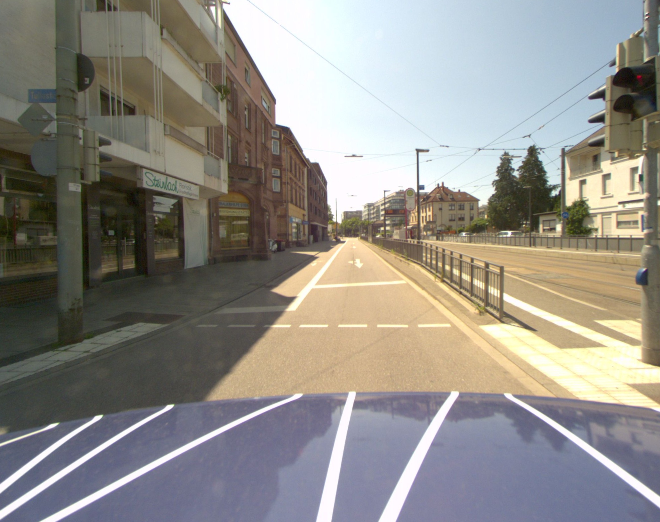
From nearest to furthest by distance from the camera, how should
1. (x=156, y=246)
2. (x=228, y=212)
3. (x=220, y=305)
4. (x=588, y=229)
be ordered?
(x=220, y=305) → (x=156, y=246) → (x=228, y=212) → (x=588, y=229)

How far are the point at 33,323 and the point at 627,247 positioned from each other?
22.0m

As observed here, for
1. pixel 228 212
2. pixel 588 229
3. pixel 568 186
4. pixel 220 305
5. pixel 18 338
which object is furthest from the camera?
pixel 568 186

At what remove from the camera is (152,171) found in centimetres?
857

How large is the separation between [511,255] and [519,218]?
1653 inches

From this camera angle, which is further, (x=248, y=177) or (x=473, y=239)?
(x=473, y=239)

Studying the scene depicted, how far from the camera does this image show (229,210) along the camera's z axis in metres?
17.4

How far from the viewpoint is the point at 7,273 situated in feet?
24.7

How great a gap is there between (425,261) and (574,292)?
4.17 m

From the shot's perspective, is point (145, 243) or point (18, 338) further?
point (145, 243)

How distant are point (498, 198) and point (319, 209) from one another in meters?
34.8

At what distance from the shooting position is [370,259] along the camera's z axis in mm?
18478

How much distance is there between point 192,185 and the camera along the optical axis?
1061 centimetres

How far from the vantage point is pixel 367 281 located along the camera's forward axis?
10690 mm

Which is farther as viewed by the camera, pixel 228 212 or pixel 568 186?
pixel 568 186

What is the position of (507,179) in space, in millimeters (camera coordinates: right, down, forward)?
(31738, -14425, 50903)

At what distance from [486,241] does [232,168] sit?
25384 millimetres

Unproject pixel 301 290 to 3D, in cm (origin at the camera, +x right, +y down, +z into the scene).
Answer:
(-88, 92, 994)

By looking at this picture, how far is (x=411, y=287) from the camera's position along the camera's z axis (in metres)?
9.09

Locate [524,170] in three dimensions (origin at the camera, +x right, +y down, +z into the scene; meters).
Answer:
(35.06, -16.24, 51.19)

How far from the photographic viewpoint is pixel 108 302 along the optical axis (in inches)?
317

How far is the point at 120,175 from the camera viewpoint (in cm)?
881

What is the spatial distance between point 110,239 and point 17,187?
8.47 ft
